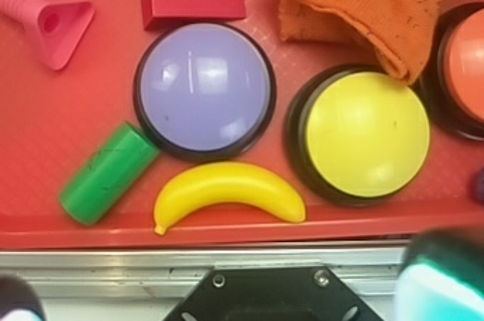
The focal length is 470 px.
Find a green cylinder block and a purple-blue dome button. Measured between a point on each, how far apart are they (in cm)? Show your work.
Green cylinder block: pixel (110, 172), depth: about 26.1 cm
Purple-blue dome button: pixel (205, 89), depth: about 25.5 cm
Offset across the image: about 7.0 cm
Depth offset = 26.1 - 25.5 = 0.6 cm
Total distance = sqrt(offset across the image^2 + depth offset^2) = sqrt(7.0^2 + 0.6^2) = 7.0 cm
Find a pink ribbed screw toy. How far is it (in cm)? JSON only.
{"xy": [48, 24], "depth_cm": 27.1}
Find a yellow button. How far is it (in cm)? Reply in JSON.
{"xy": [366, 134], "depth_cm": 25.7}
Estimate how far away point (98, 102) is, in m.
0.288
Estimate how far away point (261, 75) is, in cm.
26.0
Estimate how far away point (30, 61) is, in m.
0.289
